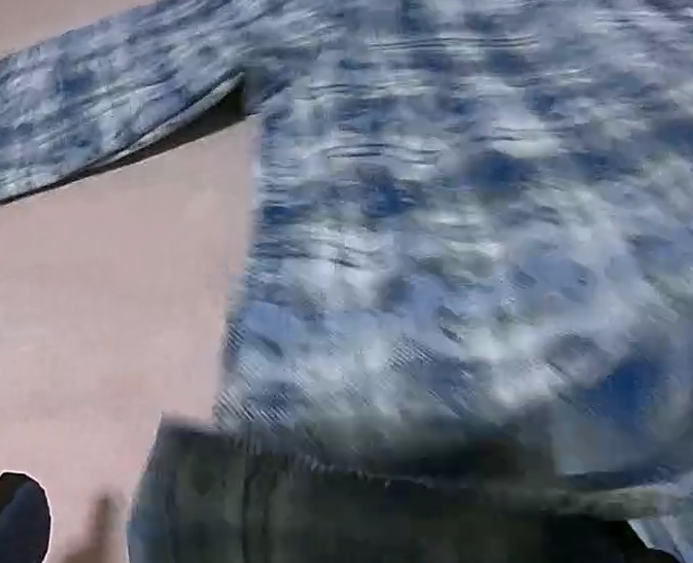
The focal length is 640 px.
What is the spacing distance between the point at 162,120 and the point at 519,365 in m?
0.174

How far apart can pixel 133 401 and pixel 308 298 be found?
2.20 inches

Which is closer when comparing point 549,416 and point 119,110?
point 549,416

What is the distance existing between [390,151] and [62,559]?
17.1cm

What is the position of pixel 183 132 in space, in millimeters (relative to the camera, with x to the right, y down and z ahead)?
(-71, -66, 268)

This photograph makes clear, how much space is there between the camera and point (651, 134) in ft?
0.722

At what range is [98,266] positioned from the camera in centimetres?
20.6

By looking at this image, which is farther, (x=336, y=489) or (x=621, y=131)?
(x=621, y=131)

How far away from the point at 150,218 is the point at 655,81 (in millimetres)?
224

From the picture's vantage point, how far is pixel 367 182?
214 mm

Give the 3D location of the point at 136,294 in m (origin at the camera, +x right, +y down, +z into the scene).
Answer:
(-0.066, 0.004, 0.193)

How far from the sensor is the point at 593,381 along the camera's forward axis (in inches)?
5.78

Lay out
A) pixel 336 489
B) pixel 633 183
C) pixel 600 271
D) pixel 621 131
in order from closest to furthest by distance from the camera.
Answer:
pixel 336 489 → pixel 600 271 → pixel 633 183 → pixel 621 131

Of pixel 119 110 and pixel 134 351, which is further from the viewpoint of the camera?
pixel 119 110

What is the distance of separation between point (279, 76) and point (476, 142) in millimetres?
93

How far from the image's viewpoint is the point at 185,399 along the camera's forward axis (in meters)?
0.160

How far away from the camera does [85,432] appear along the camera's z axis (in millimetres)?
155

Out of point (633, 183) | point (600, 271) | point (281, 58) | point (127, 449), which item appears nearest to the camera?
point (127, 449)

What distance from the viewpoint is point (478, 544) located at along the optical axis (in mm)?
116

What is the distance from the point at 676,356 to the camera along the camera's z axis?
0.146 m

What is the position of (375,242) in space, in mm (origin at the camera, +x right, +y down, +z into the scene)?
(9, -12, 192)

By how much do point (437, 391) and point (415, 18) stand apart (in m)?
0.242

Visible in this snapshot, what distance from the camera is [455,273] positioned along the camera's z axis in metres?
0.180
